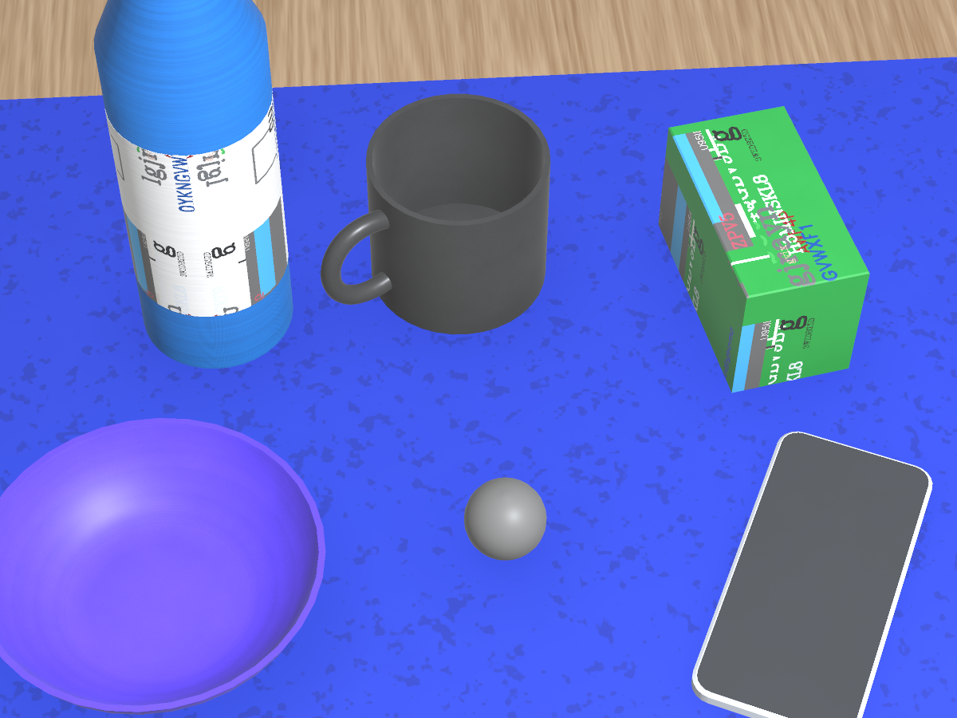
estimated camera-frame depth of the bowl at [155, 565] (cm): 97.1
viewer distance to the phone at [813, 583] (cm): 96.1
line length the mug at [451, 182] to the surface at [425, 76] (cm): 103.9
